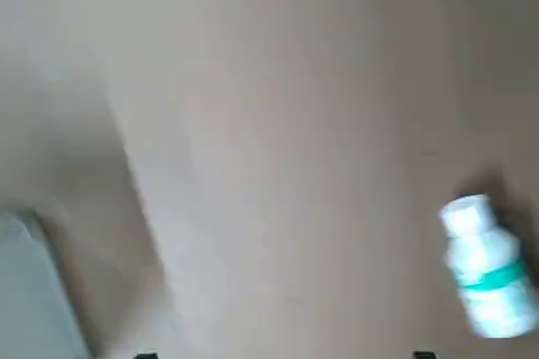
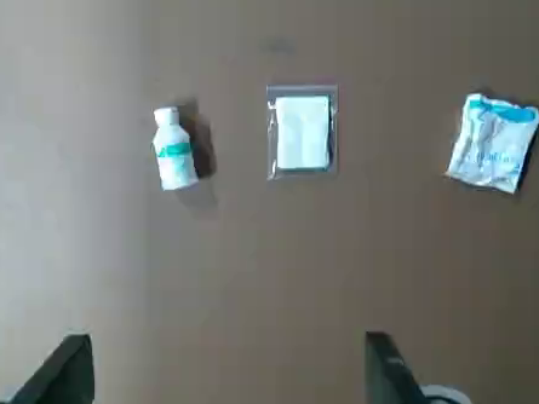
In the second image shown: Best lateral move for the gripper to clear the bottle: right.
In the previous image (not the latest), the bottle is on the right.
